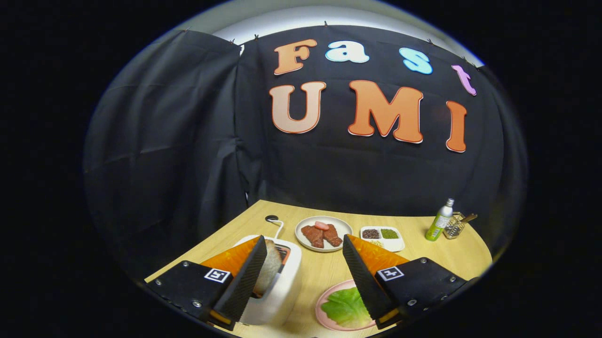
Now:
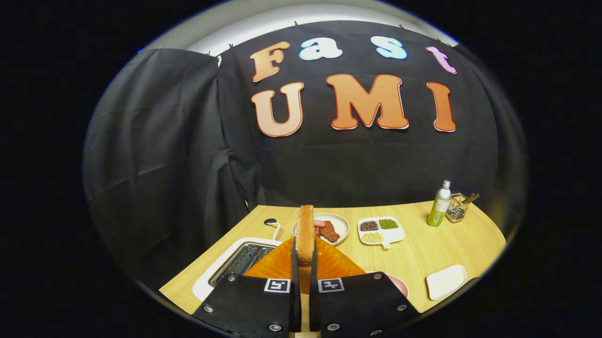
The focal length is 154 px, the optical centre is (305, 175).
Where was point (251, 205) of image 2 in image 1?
[251, 199]
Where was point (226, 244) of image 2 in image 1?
[223, 237]
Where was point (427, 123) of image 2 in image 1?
[440, 140]
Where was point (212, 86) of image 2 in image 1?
[231, 74]
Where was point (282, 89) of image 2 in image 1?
[303, 86]
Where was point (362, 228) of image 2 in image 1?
[364, 235]
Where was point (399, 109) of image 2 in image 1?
[416, 123]
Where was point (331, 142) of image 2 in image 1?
[343, 147]
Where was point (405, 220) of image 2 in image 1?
[405, 232]
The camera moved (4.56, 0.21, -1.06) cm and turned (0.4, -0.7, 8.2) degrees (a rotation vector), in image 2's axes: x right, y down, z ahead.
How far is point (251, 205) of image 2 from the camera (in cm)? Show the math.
In image 1: (251, 199)
Lens distortion: too large to triangulate
Depth ~ 102.9 cm
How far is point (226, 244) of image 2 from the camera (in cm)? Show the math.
In image 1: (223, 237)
Lens distortion: too large to triangulate
Depth ~ 46.5 cm
